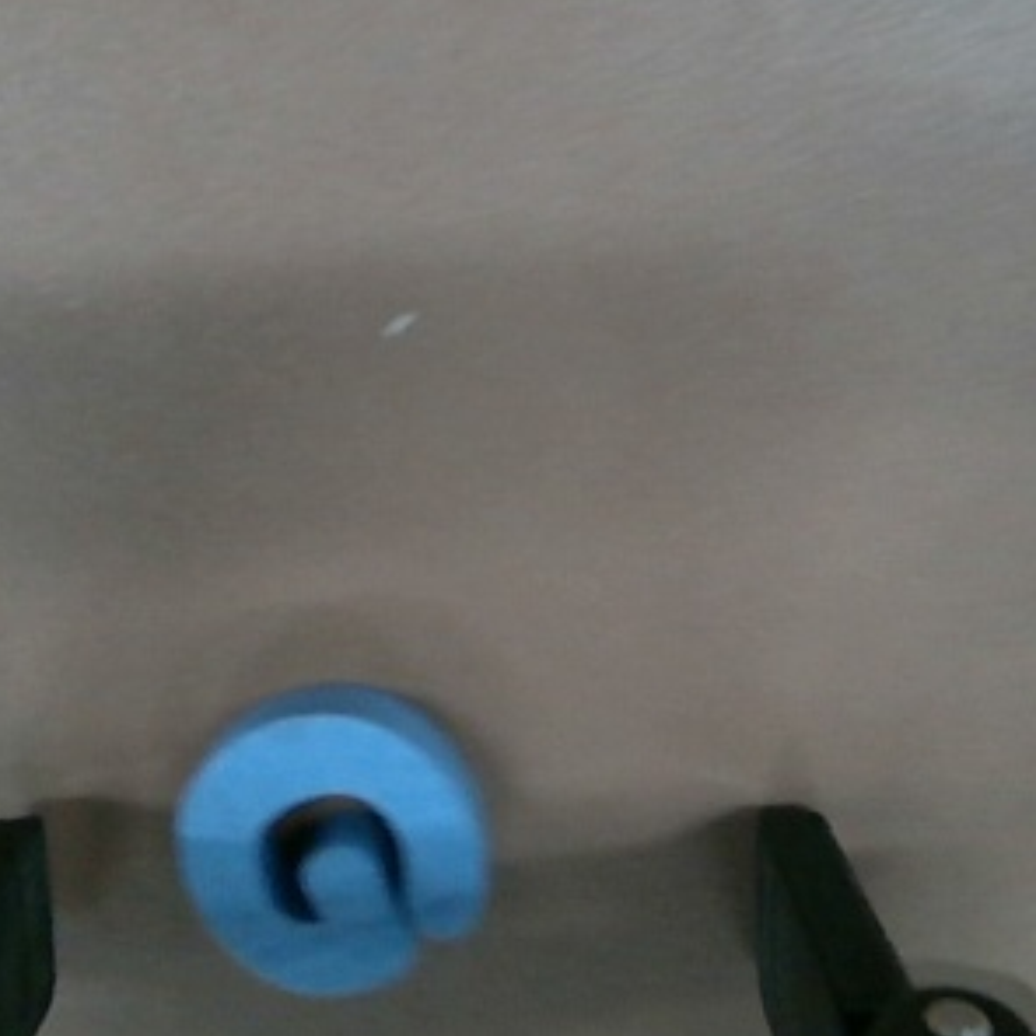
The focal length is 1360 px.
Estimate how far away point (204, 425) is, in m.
0.14
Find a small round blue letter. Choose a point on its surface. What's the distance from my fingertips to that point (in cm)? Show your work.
Where the fingertips would meet: at (401, 852), depth ~ 16.4 cm
Small round blue letter: at (334, 841), depth ~ 14.3 cm
Ahead = object depth - fingertip depth = 14.3 - 16.4 = -2.1 cm
Right of the fingertips ~ -0.6 cm
Down from the fingertips ~ -0.9 cm
Straight-line distance = sqrt(ahead**2 + right**2 + down**2) = sqrt((-2.1)**2 + (-0.6)**2 + (-0.9)**2) = 2.4 cm
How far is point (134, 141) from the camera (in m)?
0.14
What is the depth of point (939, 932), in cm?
14.8
